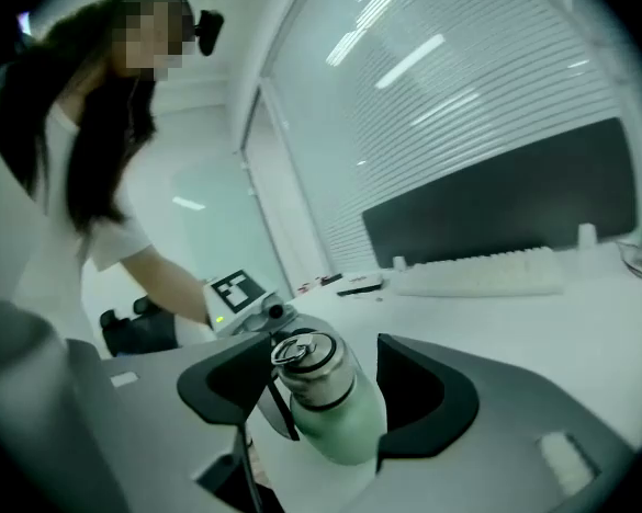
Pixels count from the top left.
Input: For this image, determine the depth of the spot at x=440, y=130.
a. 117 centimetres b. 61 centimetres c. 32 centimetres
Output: c.
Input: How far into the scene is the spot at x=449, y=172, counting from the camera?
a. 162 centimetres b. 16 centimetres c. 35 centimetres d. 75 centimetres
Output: c.
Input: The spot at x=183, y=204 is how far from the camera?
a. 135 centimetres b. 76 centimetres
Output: a.
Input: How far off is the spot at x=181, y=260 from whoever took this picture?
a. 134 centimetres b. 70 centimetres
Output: a.
